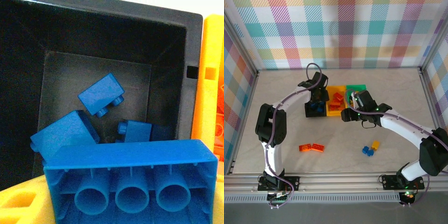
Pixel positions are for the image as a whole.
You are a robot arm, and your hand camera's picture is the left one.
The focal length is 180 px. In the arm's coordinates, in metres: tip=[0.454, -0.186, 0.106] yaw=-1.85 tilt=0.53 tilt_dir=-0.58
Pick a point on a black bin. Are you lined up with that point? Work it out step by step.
Black bin: at (190, 47)
Where the gripper would land: (133, 181)
Offset right in the image ≈ 0.033 m
Offset up in the image ≈ 0.072 m
Image right, in the arm's axes = (cos(yaw), sin(yaw)) = (cos(-1.85), sin(-1.85)) = (-0.276, -0.961)
Image up, in the arm's axes = (-sin(yaw), cos(yaw)) = (0.961, -0.276)
Move = offset right × image right + offset up × image up = 0.033 × (-0.276, -0.961) + 0.072 × (0.961, -0.276) = (0.060, -0.052) m
New position = tip + move = (0.454, -0.186) + (0.060, -0.052) = (0.514, -0.238) m
Length of the move = √(0.060² + (-0.052)²) = 0.079 m
Lined up (within 0.02 m)? 0.079 ≥ 0.02, so no
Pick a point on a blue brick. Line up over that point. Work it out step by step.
Blue brick: at (132, 182)
Where the gripper would land: (133, 181)
Offset right in the image ≈ -0.005 m
Offset up in the image ≈ 0.009 m
Image right, in the arm's axes = (cos(yaw), sin(yaw)) = (cos(-1.85), sin(-1.85)) = (-0.276, -0.961)
Image up, in the arm's axes = (-sin(yaw), cos(yaw)) = (0.961, -0.276)
Move = offset right × image right + offset up × image up = -0.005 × (-0.276, -0.961) + 0.009 × (0.961, -0.276) = (0.010, 0.002) m
New position = tip + move = (0.454, -0.186) + (0.010, 0.002) = (0.464, -0.184) m
Length of the move = √(0.010² + 0.002²) = 0.010 m
Already lined up (within 0.02 m)? 0.010 < 0.02, so yes
